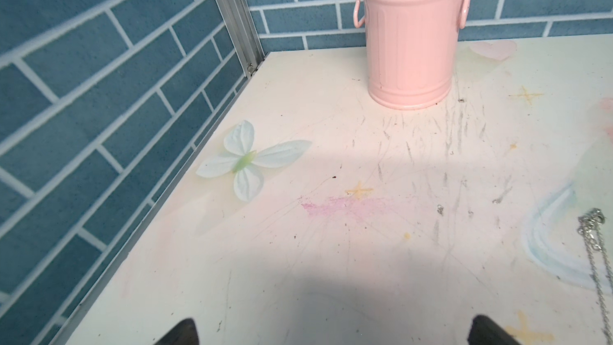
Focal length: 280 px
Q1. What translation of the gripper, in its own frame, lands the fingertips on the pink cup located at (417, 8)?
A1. right by 6.8 centimeters / up by 9.2 centimeters / forward by 18.9 centimeters

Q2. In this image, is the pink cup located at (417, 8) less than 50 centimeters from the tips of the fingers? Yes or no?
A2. yes

